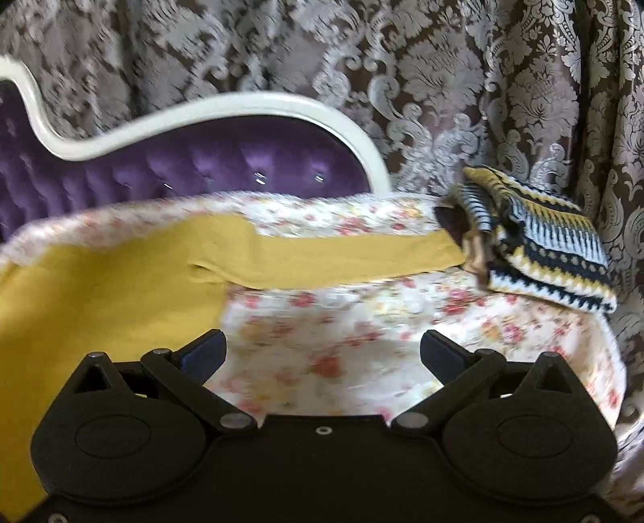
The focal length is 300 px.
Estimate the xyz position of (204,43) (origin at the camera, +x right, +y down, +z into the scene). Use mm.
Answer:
(-217, -395, 399)

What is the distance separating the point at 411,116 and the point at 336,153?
0.16 metres

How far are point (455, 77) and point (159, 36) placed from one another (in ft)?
1.81

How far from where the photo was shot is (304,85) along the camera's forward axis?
1.593ft

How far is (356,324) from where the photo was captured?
0.933ft

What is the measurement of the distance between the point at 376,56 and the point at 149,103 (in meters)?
0.47

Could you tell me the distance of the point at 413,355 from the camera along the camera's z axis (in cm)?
25.3

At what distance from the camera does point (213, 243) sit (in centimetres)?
36.7

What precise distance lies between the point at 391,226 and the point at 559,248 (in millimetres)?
259

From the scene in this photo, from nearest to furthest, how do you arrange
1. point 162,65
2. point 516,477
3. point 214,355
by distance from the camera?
point 516,477
point 214,355
point 162,65

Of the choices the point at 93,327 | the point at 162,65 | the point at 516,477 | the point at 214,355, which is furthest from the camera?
the point at 162,65

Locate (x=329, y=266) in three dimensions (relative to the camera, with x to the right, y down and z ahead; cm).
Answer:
(0.5, 0.2, 36.6)

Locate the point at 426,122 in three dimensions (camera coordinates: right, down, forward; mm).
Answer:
(186, -261, 490)

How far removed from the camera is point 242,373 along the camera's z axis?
233mm

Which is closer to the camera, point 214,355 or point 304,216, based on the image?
point 214,355

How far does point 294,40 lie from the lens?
42.4 cm

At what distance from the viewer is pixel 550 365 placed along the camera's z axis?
70 millimetres

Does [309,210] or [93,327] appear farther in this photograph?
[309,210]

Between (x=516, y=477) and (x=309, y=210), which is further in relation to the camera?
(x=309, y=210)

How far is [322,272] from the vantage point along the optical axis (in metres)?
0.35

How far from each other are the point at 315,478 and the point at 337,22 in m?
0.58

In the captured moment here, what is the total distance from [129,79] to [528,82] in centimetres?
77.8

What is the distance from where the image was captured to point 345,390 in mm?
225
